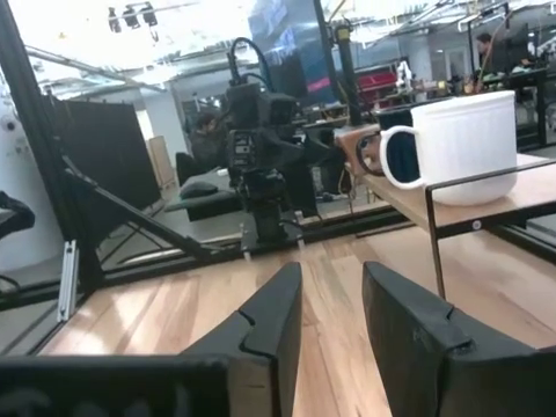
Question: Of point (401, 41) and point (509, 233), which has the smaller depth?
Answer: point (509, 233)

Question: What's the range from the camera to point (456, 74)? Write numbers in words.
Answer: four hundred fifteen centimetres

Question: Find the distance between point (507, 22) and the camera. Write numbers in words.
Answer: three hundred eighty-seven centimetres

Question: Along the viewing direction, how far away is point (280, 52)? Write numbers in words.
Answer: one hundred sixteen centimetres

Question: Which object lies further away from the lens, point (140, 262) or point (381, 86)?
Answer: point (381, 86)

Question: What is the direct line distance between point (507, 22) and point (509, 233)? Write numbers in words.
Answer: four hundred forty centimetres

